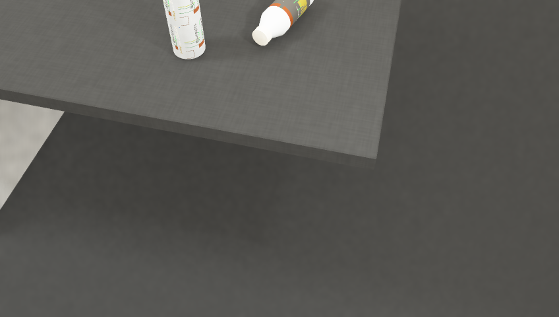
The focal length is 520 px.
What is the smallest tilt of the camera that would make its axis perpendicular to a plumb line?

roughly 53°

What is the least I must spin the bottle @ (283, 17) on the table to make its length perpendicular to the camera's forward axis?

roughly 59°

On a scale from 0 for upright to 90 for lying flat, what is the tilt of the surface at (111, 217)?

roughly 90°

